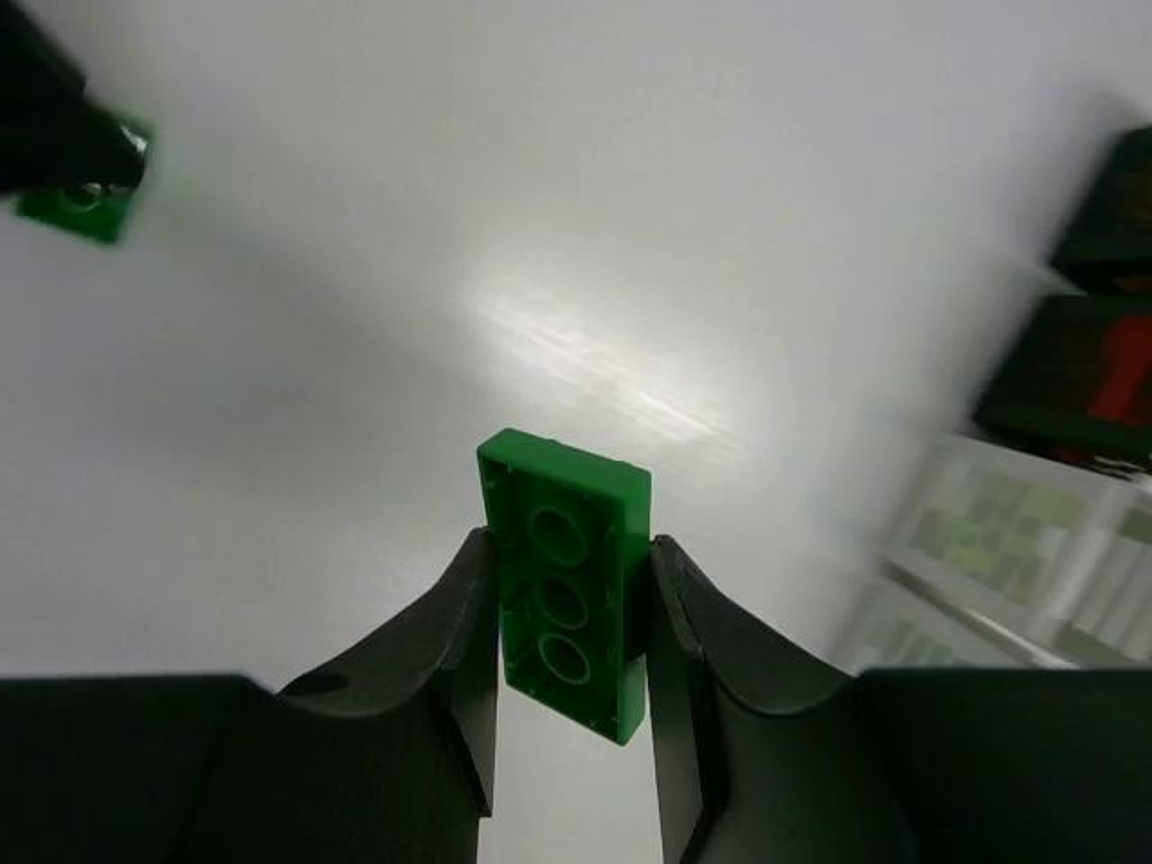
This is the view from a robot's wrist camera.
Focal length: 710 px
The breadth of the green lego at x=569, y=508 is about 1 inch.
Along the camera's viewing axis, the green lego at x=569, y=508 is 5 inches out.
